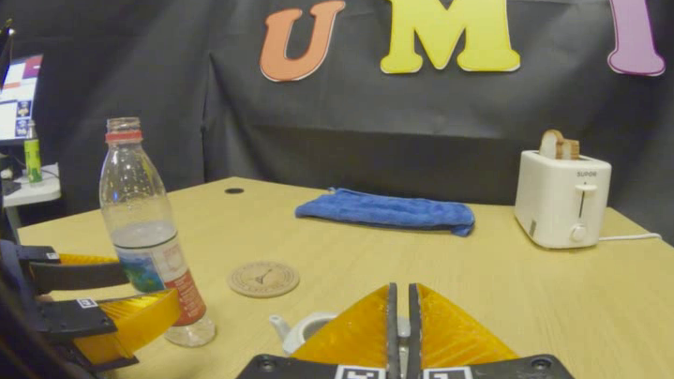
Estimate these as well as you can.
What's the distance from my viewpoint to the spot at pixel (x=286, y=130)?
About 88.2 cm.
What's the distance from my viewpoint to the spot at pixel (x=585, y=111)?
About 43.4 cm.
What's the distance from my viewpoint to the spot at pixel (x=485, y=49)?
About 53.7 cm.
